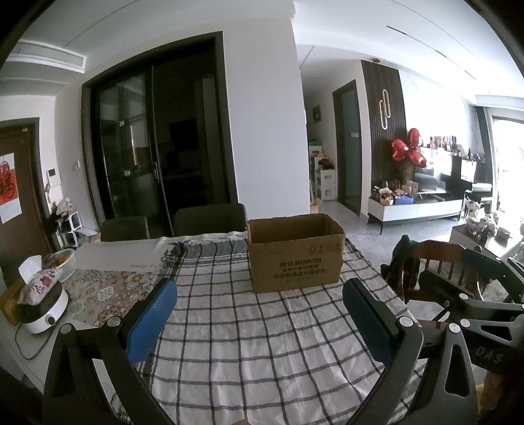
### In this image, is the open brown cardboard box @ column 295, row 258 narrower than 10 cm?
no

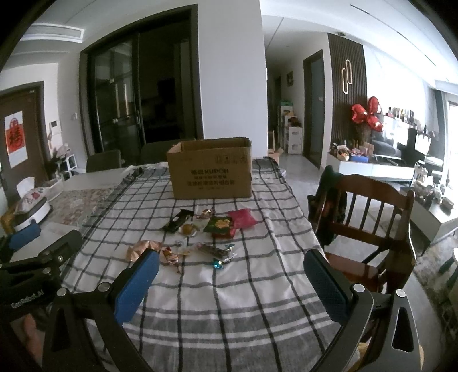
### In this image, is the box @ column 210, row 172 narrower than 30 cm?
yes

